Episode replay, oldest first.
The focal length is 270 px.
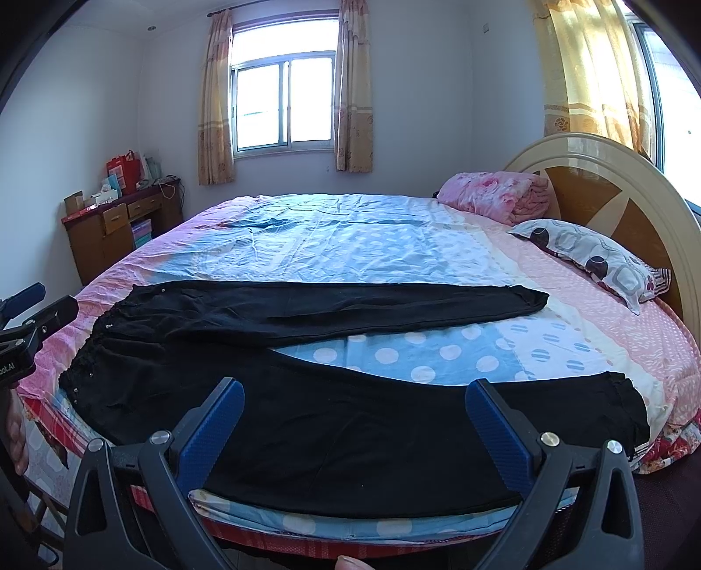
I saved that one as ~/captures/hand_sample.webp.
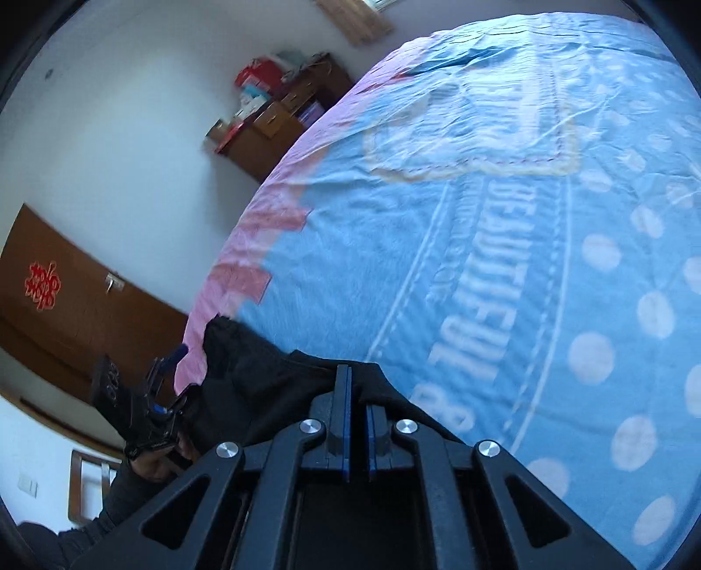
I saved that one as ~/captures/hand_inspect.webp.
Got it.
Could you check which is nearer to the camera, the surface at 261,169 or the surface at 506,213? the surface at 506,213
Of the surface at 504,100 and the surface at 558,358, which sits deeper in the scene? the surface at 504,100
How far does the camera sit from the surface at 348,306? roughly 25 centimeters
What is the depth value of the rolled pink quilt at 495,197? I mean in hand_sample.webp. roughly 107 centimeters
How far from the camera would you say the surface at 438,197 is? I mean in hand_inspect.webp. roughly 24 centimeters
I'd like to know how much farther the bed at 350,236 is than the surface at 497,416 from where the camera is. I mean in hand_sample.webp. roughly 71 centimeters
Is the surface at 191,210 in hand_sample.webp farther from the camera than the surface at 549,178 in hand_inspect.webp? yes
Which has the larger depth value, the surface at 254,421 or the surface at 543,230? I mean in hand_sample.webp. the surface at 543,230
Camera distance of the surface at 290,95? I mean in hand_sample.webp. roughly 189 centimeters
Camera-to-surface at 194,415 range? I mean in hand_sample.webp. roughly 8 centimeters
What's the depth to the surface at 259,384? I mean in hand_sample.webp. roughly 31 centimeters
